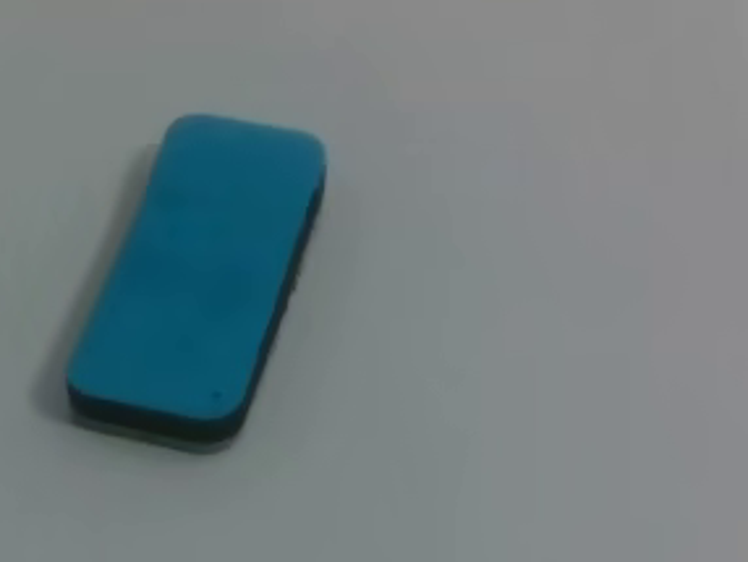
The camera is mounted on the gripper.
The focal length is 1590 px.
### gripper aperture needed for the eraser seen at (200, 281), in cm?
4.7

